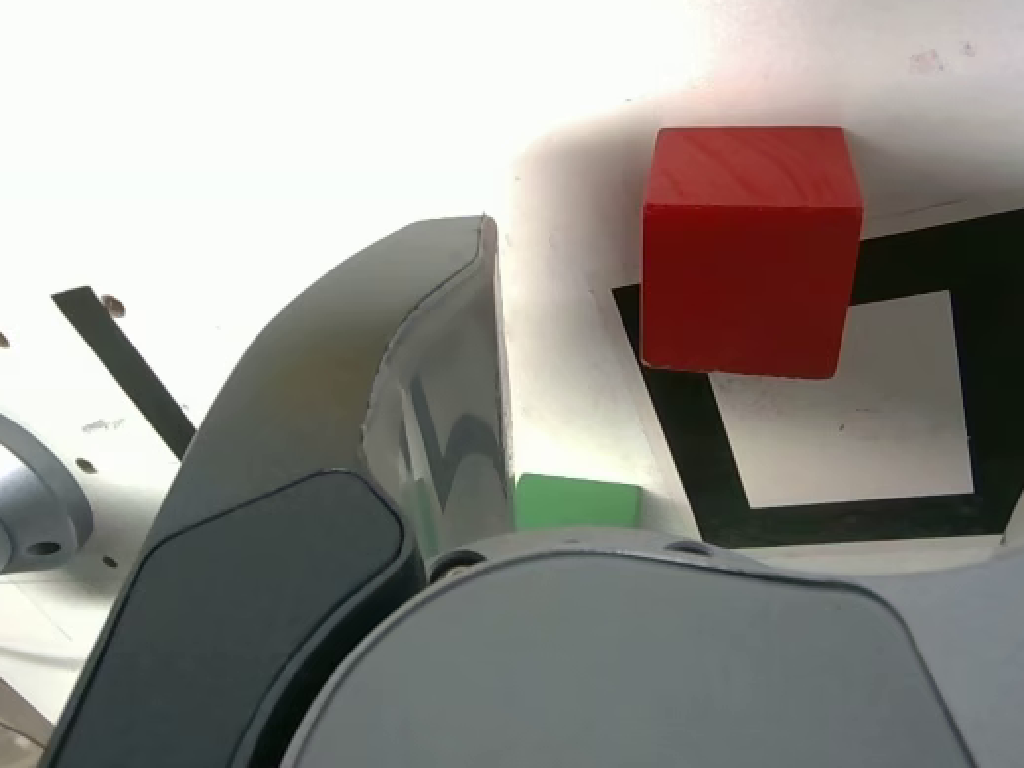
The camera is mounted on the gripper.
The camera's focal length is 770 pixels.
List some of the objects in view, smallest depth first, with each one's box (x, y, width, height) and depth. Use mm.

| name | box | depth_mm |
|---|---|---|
| red wooden cube | [641, 128, 221, 251] | 148 |
| green block | [513, 474, 128, 57] | 246 |

